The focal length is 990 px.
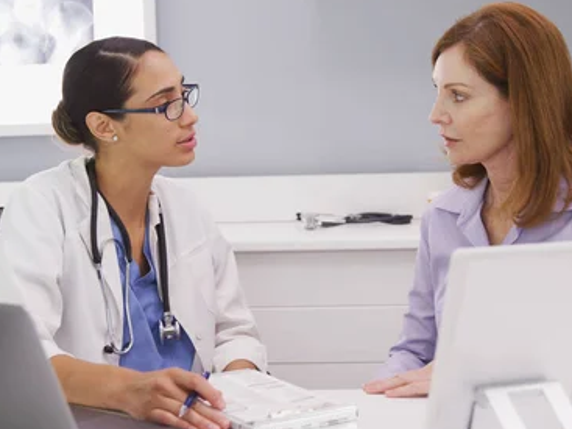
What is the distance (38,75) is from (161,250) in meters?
1.52

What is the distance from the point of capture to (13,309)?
3.07 ft

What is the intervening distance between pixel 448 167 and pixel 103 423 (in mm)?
2079

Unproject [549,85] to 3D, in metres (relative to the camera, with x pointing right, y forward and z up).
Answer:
(0.41, 1.53, 0.20)

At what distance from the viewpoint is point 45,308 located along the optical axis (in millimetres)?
1632

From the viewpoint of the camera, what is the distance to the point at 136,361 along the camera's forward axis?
1714 mm

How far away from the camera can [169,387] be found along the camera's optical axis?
4.07ft

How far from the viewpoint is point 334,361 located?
2.61m

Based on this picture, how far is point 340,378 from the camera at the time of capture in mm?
2633

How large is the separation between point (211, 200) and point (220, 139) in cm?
22

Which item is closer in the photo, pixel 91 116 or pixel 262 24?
pixel 91 116

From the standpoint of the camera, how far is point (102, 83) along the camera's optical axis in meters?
1.83

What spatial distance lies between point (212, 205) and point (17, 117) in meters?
0.69

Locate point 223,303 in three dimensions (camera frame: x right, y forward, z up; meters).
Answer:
(-0.12, 1.88, -0.17)

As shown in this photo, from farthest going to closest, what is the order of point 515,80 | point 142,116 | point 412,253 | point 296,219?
point 296,219 > point 412,253 > point 142,116 > point 515,80

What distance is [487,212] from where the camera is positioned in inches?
67.3

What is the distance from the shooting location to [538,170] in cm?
156

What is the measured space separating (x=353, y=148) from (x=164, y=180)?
131 centimetres

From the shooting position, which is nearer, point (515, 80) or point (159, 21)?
point (515, 80)

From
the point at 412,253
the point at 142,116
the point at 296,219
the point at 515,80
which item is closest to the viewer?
the point at 515,80

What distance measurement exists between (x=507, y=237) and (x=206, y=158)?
67.1 inches

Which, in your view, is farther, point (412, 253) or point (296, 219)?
point (296, 219)

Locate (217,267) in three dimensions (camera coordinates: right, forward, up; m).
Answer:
(-0.13, 1.93, -0.10)
